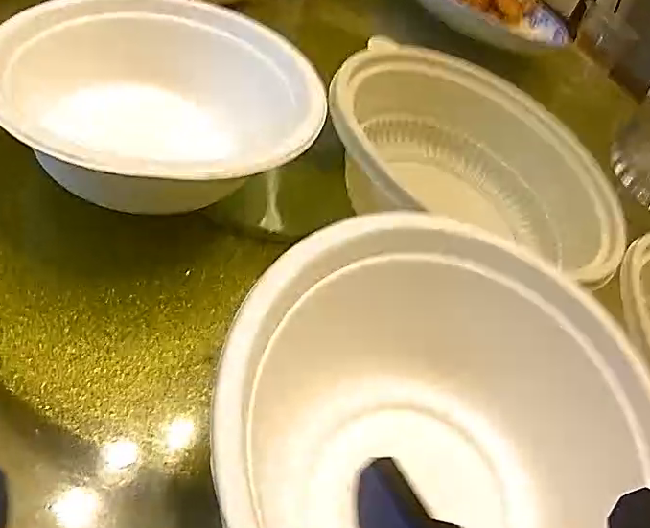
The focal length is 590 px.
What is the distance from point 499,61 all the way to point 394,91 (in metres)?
0.268

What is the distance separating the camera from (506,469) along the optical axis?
193 mm

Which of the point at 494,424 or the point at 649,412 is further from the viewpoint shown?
the point at 494,424

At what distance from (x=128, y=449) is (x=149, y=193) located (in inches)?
3.35

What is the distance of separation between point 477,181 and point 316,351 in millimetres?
183

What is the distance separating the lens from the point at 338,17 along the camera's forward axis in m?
0.420

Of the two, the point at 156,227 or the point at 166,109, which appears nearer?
the point at 156,227

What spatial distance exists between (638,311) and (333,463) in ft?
0.451

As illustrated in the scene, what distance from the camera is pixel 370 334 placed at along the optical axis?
7.16 inches

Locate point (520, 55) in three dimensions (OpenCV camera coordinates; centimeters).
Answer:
(20.1, -20.4, 54.0)

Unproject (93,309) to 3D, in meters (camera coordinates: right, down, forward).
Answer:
(-0.081, 0.016, 0.197)

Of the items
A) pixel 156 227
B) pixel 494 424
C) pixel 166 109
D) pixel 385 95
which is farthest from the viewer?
pixel 385 95

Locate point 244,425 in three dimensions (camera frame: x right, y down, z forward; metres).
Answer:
(-0.016, 0.035, 0.122)

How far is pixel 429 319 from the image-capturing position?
19.1 centimetres

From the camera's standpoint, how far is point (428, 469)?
18.7cm

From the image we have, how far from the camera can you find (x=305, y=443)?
167mm

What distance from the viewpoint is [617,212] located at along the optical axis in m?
0.259

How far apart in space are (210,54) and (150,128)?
4.6 centimetres

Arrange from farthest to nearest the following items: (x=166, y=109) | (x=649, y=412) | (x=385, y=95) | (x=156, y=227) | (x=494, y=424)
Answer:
1. (x=385, y=95)
2. (x=166, y=109)
3. (x=156, y=227)
4. (x=494, y=424)
5. (x=649, y=412)

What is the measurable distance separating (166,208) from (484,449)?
0.143 metres

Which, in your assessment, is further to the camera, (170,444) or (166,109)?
(166,109)

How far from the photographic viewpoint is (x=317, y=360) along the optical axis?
169mm

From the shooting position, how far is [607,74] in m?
0.633
